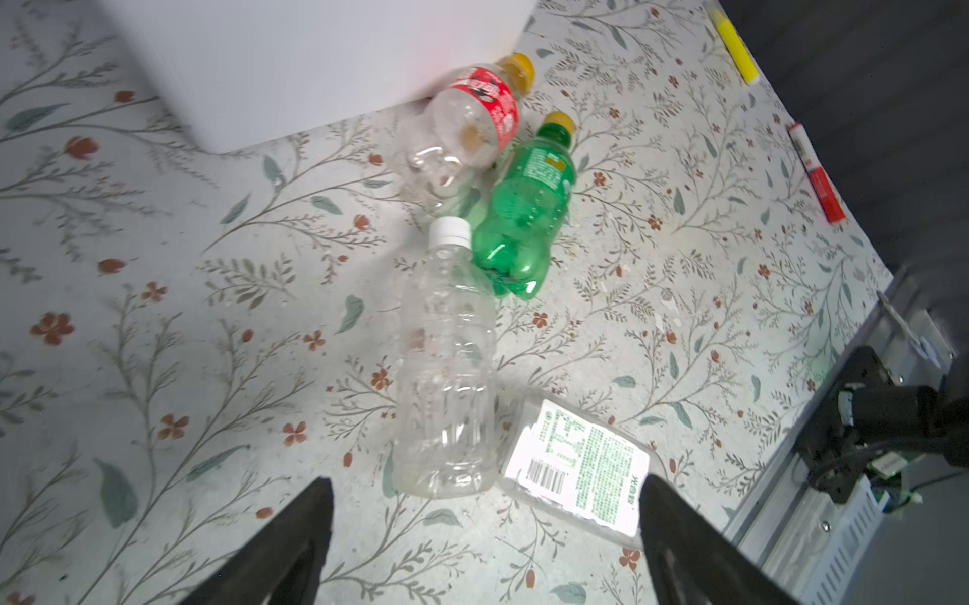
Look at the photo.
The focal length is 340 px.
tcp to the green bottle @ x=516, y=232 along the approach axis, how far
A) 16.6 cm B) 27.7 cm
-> A
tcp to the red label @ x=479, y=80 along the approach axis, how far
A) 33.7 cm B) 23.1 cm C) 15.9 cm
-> B
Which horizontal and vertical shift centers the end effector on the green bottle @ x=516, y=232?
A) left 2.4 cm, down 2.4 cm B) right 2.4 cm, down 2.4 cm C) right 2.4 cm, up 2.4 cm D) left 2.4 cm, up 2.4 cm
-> C
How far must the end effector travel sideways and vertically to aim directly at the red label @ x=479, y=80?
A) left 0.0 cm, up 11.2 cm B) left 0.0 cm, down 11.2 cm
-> A
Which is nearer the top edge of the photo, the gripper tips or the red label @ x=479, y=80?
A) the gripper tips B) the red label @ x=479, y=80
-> B
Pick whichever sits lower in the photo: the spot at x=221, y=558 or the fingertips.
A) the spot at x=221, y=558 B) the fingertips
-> A
